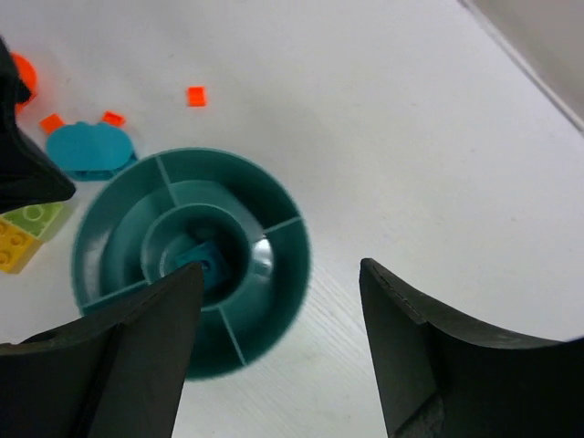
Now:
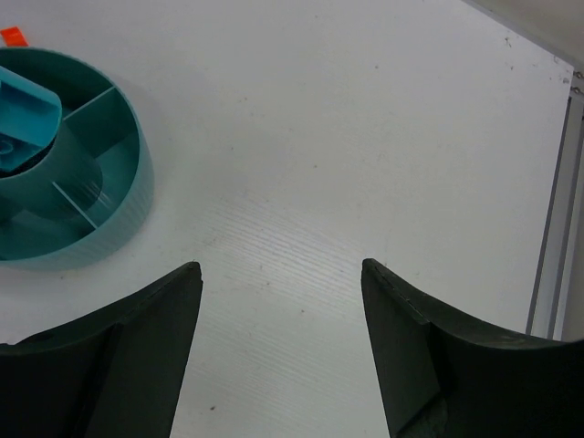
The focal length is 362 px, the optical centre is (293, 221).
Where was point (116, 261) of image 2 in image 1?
hidden
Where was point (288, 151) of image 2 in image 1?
hidden
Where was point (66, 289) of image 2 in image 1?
hidden
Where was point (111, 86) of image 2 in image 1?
[297, 215]
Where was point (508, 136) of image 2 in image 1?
out of view
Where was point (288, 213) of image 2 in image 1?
hidden
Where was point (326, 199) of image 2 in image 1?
hidden
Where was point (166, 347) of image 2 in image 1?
on the gripper
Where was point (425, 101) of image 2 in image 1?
[550, 271]
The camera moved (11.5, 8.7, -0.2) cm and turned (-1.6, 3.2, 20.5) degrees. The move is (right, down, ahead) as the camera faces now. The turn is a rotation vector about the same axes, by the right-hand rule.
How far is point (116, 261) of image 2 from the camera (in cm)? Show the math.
Same point in image 1: hidden, so can't triangulate
Depth by eye ≈ 31.3 cm
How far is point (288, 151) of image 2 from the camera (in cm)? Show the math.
Same point in image 1: hidden, so can't triangulate
Depth by eye ≈ 37.5 cm
